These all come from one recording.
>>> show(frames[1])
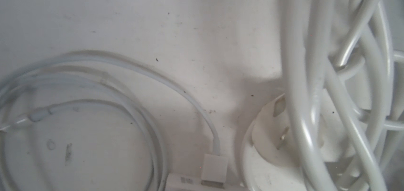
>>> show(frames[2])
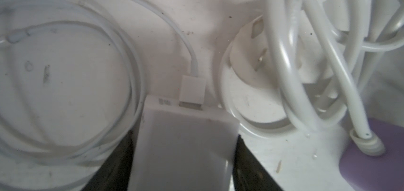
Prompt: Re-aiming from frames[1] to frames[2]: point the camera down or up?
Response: down

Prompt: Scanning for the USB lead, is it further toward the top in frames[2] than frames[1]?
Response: yes

